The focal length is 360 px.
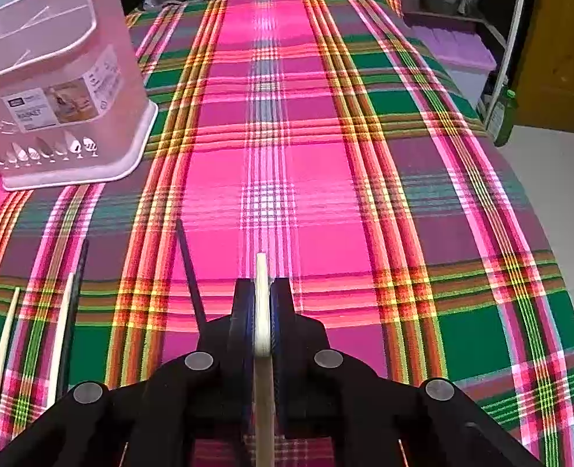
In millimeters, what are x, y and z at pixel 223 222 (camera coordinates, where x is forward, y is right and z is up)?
(215, -39, 7)

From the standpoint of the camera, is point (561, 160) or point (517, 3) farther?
point (561, 160)

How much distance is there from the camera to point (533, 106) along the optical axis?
46.76 inches

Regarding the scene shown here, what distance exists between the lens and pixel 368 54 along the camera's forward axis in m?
0.33

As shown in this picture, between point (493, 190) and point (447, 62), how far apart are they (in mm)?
1094

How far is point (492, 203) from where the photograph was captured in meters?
0.21

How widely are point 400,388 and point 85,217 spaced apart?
22.8 cm

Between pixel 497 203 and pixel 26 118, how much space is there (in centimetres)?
32.9

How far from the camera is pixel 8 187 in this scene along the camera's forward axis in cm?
24.4

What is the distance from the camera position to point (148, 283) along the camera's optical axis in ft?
0.63

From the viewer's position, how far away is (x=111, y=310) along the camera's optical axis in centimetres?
18.3

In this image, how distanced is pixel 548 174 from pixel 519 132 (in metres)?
0.25

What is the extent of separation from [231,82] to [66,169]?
6.60 inches

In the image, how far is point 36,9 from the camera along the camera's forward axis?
19.8 cm

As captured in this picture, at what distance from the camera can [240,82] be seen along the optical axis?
1.005 feet

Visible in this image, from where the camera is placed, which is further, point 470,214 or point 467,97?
point 467,97

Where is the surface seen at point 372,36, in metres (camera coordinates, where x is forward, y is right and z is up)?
(0.349, 0.100, 0.217)

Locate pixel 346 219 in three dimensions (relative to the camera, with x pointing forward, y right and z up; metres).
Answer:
(0.212, 0.035, 0.008)

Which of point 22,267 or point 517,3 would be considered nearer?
point 22,267

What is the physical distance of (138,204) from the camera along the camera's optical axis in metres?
0.23

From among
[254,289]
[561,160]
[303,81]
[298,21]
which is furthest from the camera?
[561,160]

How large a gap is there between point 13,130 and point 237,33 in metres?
0.28

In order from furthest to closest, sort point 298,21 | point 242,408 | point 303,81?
point 298,21
point 303,81
point 242,408
